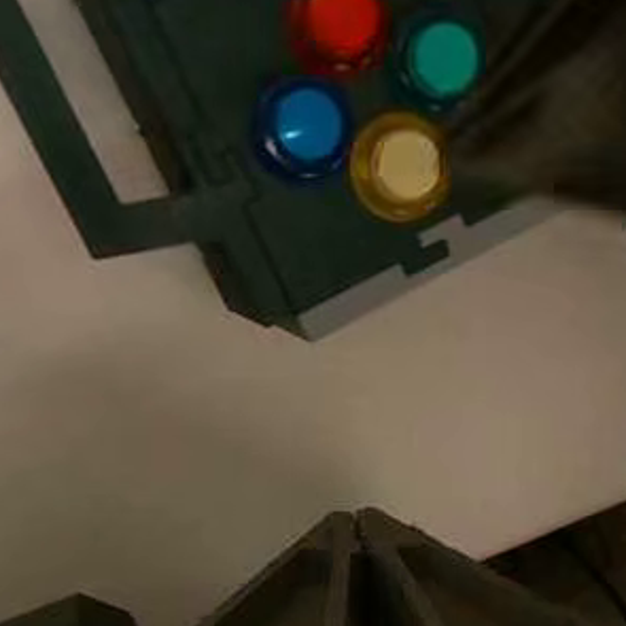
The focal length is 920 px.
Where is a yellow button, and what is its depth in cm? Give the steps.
Pixel: (395, 158)
Edge pixels: (389, 113), (406, 222)
Size in pixels = sqrt((406 - 389)^2 + (222 - 113)^2) = 110 px
Real size: about 3.4 cm
Distance = focal length * real size / size in pixels = 920 * 3.4 / 110 = 28.4 cm
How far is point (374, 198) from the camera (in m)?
0.284
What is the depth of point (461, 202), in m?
0.294
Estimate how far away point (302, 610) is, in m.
0.100
